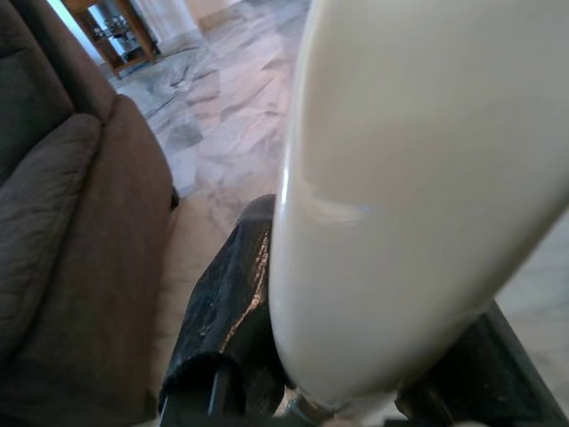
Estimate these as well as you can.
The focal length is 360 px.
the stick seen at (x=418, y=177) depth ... 59 mm
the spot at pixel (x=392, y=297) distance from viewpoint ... 64 mm
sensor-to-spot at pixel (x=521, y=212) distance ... 60 mm
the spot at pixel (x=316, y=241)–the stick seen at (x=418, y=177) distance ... 21 mm
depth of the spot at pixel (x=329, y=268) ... 66 mm
